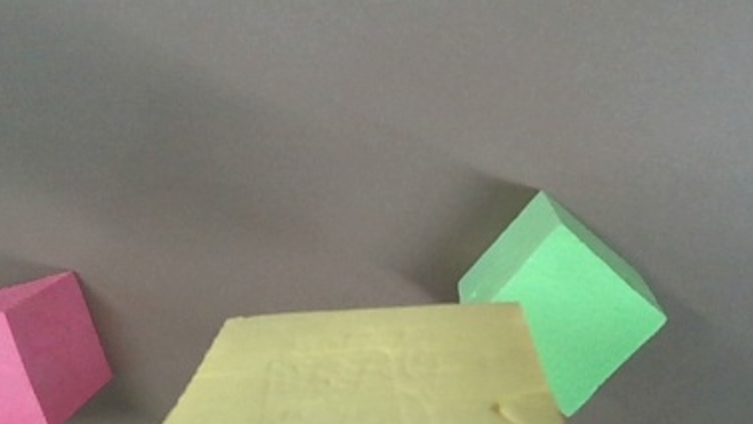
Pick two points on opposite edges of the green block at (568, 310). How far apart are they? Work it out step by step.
Physical size ≈ 7.6 cm
Endpoints: (498, 240), (621, 363)
Apparent size = sqrt((621 - 498)^2 + (363 - 240)^2) = 174 px
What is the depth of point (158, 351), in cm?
39.3
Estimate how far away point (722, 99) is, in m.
0.35
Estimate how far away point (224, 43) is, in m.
0.35
